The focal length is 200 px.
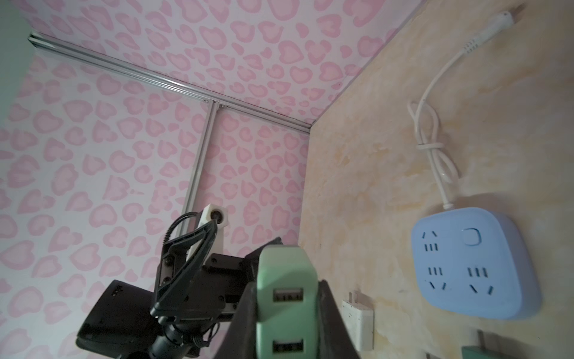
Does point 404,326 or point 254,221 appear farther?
point 254,221

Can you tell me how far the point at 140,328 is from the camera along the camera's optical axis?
0.23 m

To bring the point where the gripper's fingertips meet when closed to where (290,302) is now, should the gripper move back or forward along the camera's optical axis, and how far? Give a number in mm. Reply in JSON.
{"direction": "back", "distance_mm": 18}

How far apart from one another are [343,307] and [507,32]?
43.5 cm

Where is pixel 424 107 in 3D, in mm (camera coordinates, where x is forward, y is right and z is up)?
(326, 225, 110)

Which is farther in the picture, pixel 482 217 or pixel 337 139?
pixel 337 139

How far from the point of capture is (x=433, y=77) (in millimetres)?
321

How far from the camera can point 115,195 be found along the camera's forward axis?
645 mm

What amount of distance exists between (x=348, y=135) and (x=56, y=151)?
881 mm

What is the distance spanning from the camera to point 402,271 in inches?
12.09

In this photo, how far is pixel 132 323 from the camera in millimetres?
228

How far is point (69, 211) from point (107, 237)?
0.13m

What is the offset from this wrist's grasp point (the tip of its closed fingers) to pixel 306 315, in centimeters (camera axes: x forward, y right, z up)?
(-2.0, 0.9, 0.4)

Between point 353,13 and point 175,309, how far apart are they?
58.2 cm

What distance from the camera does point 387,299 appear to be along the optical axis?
32.2 cm

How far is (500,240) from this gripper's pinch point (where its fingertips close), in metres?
0.22

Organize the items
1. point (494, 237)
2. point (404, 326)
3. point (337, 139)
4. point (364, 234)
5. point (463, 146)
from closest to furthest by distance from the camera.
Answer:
point (494, 237), point (463, 146), point (404, 326), point (364, 234), point (337, 139)

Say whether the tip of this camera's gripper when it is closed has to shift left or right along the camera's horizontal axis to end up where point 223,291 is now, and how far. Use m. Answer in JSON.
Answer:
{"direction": "left", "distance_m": 0.071}

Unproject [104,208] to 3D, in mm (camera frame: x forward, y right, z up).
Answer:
(629, -569, -84)

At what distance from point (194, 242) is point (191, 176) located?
21.28 inches

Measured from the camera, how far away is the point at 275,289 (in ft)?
0.26

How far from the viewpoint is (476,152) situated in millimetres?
243

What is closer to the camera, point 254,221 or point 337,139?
point 337,139

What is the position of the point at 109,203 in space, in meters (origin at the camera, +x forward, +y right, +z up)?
(0.636, -0.558, -0.070)

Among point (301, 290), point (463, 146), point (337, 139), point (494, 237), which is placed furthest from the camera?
point (337, 139)

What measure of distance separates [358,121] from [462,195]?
29.6cm

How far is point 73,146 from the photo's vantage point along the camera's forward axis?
636 mm
